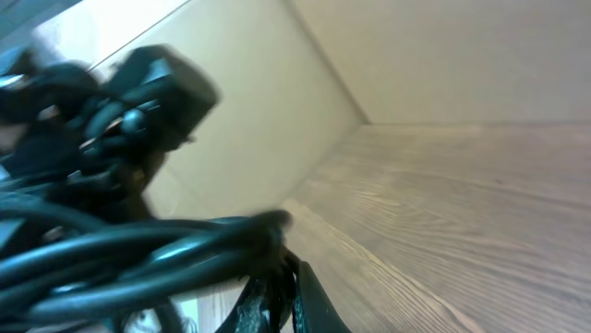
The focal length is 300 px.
Please tell me the depth of point (x=391, y=165) as seen from the camera. Answer: ~764 mm
Please tell me the depth of point (x=103, y=28) as seen from the camera. Answer: ~821 mm
Please tell me the depth of point (x=512, y=297) as seen from the camera. Answer: ~361 mm
Please tell me the depth of point (x=339, y=120) as seen from the camera. Answer: ~1086 mm
Please tell me the depth of point (x=45, y=196) as seen from the camera. Answer: ~157 mm
Please tell me the depth of point (x=62, y=137) as seen from the camera. Answer: ~167 mm
What is the distance between point (x=62, y=137) and point (x=339, y=120), measured point to point? Answer: ~976 mm
What's the depth to point (x=362, y=296)? Answer: ~508 mm
